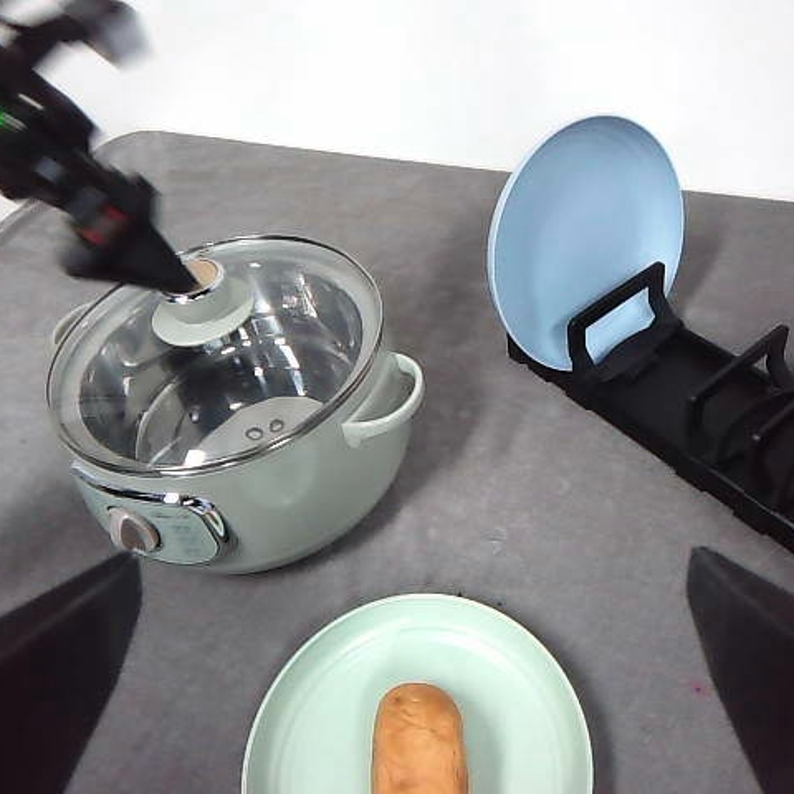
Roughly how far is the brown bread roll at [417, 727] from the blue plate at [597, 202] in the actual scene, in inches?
roughly 16.5 inches
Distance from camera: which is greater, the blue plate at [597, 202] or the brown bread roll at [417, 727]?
the blue plate
